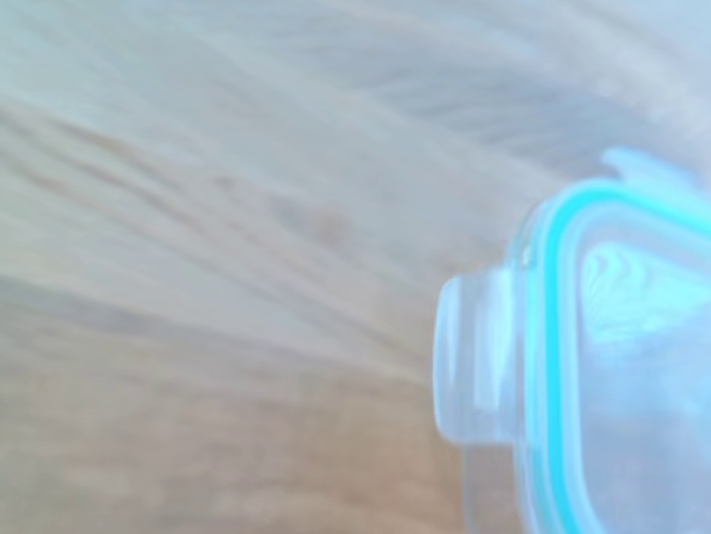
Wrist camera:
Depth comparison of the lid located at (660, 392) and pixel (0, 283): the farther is the lid located at (660, 392).
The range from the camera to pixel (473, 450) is 287 mm.
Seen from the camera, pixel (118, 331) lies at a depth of 240 mm.
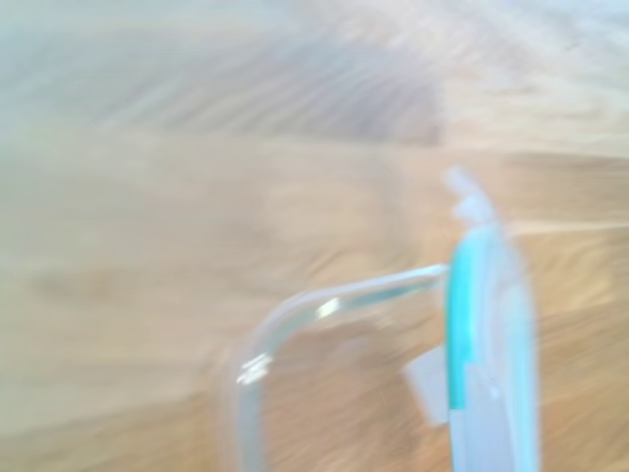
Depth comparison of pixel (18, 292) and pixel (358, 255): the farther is pixel (358, 255).
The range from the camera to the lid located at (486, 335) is 333 mm.
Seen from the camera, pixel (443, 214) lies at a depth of 326 mm.
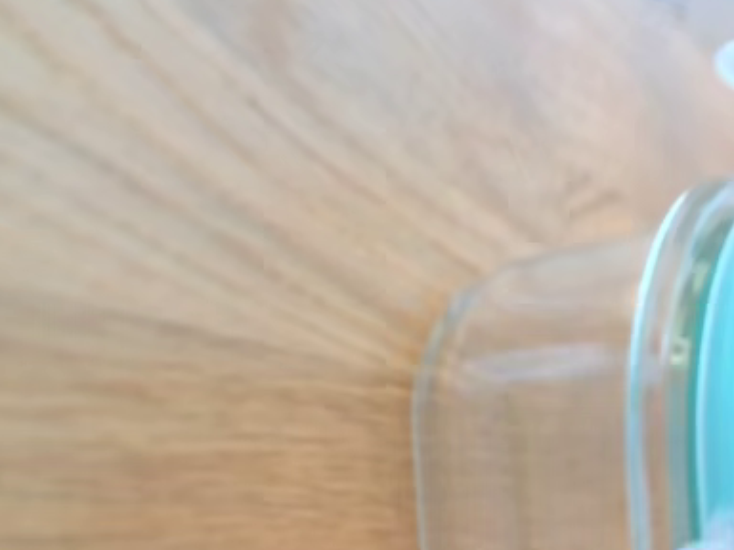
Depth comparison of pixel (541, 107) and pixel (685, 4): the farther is pixel (685, 4).
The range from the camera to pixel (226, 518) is 152 mm.
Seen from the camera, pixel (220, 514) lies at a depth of 152 mm.
